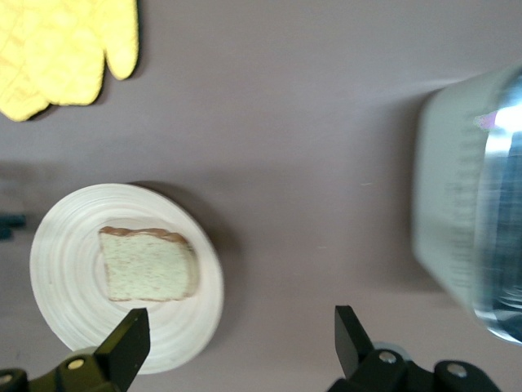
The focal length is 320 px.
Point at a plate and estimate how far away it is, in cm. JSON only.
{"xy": [68, 269], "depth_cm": 49.4}
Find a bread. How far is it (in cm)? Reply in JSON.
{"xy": [151, 263], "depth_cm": 46.5}
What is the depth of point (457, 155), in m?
0.304
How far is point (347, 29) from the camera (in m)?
0.400
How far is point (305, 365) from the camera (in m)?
0.494
